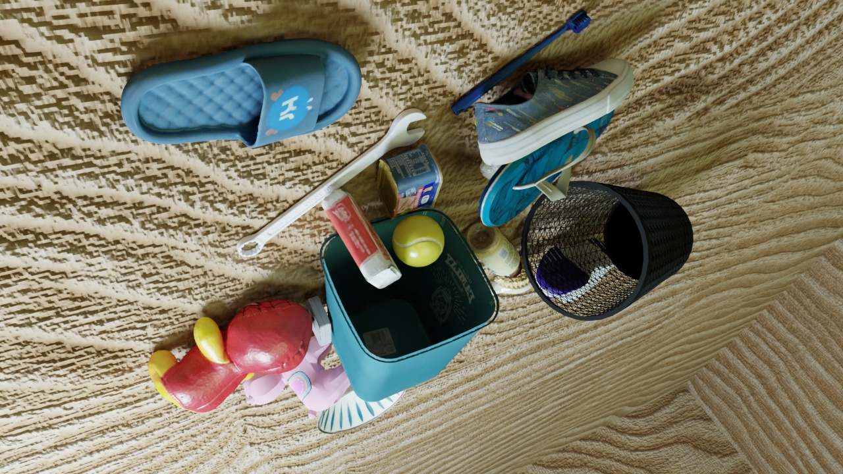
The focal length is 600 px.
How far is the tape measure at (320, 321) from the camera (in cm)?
86.7
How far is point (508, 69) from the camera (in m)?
0.695
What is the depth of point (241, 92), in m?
0.515
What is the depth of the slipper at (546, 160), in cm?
79.1
